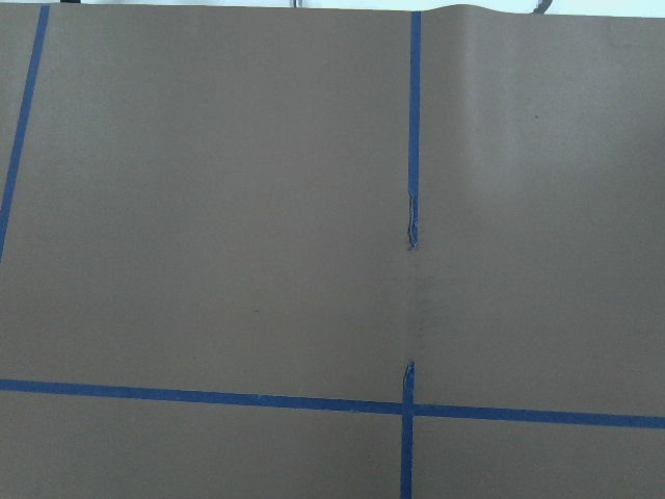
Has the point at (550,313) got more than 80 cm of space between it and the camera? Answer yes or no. no
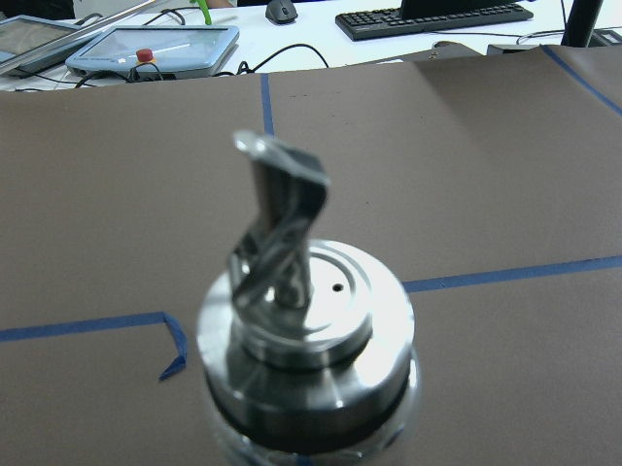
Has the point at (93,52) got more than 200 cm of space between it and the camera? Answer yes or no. no
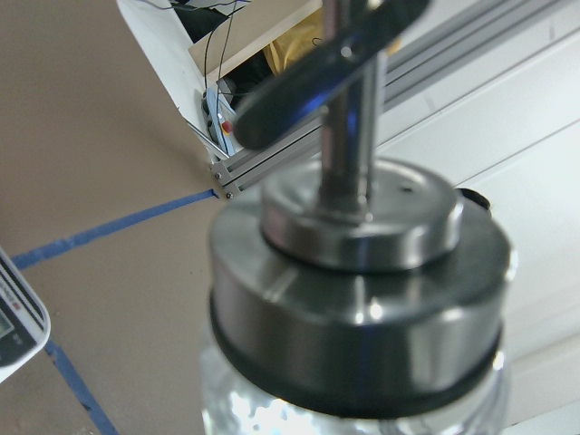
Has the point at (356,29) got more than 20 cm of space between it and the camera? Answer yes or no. no
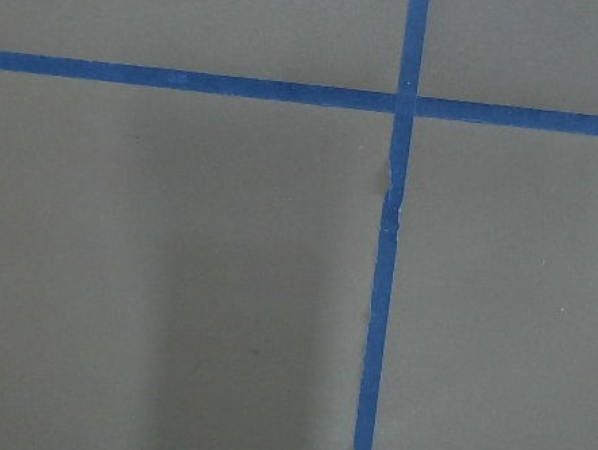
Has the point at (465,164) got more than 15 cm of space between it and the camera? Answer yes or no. yes
